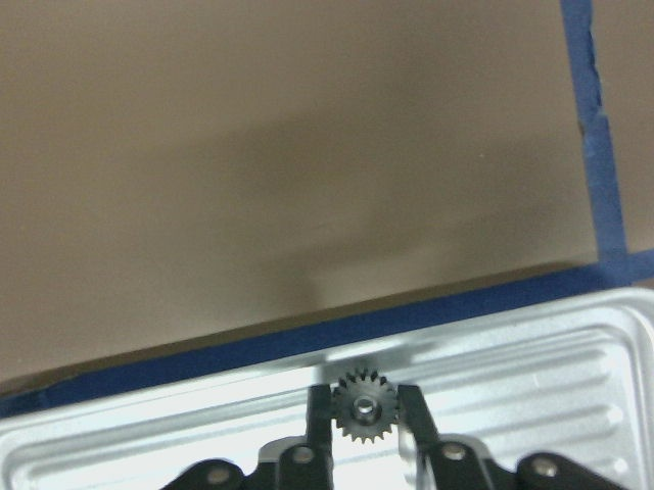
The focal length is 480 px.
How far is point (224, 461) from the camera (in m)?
0.11
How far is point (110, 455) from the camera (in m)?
0.17
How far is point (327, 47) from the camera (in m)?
0.15
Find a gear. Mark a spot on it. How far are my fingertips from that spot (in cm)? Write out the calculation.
Where the fingertips would meet: at (364, 415), depth ≈ 16.0 cm
Gear: at (364, 397), depth ≈ 14.7 cm
Ahead = object depth - fingertip depth = 14.7 - 16.0 = -1.3 cm
Right of the fingertips ≈ -0.1 cm
Down from the fingertips ≈ -1.1 cm
Distance = √(ahead² + right² + down²) = √((-1.3)² + (-0.1)² + (-1.1)²) = 1.7 cm
